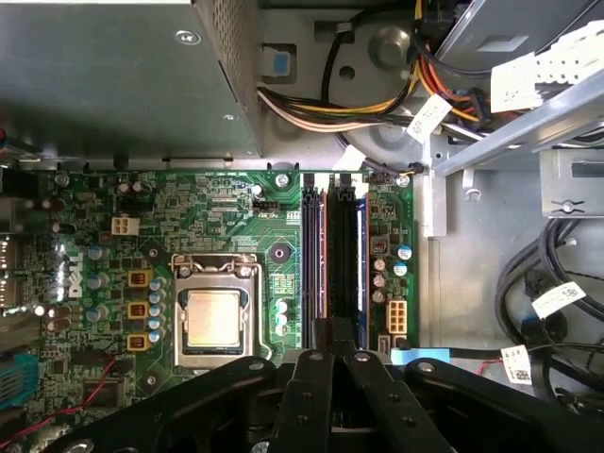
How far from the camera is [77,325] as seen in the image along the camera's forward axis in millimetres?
219

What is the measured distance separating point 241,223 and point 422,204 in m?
0.11

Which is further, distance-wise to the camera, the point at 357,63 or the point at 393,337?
the point at 357,63

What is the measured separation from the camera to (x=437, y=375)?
0.11 metres

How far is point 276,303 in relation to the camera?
220 mm

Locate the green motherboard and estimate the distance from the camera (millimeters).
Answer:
[190,209], 222 millimeters

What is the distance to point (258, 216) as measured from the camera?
22.2 centimetres

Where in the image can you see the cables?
(376, 108)

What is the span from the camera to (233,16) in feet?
0.44

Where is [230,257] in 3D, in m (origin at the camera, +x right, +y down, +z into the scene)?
(-0.042, 0.016, 0.219)

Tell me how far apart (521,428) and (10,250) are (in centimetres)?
26.1

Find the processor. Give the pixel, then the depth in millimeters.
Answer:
(212, 316), 215 millimeters

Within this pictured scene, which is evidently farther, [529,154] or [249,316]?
[249,316]

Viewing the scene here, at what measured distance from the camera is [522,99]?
12.4 centimetres

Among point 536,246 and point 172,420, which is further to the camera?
point 536,246

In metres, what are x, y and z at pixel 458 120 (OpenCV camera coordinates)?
(0.090, -0.064, 0.214)

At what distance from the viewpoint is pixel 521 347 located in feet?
0.69

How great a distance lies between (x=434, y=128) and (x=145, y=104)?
0.477ft

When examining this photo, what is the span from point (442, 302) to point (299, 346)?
9.6 centimetres

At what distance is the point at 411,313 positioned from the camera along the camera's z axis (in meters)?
0.22
